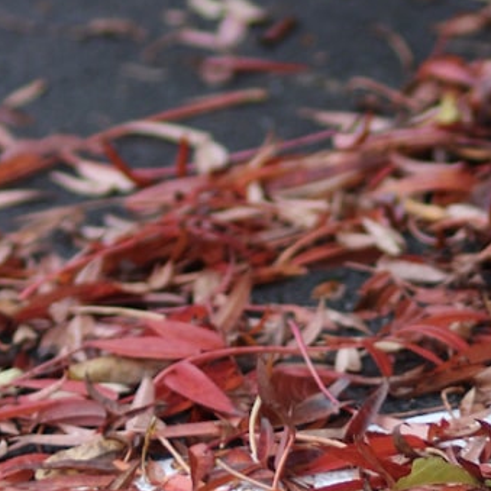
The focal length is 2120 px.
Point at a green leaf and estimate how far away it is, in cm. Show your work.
Location: (433, 474)
Edge pixels: (393, 484), (469, 472)
Size in pixels = sqrt((469 - 393)^2 + (484 - 472)^2) = 77 px
Actual size: about 3.7 cm
Distance from the camera = focal length * actual size / size in pixels = 2120 * 3.7 / 77 = 101.9 cm
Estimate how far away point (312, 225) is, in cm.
130.8
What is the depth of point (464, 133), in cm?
138.0
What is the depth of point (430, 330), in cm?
114.0
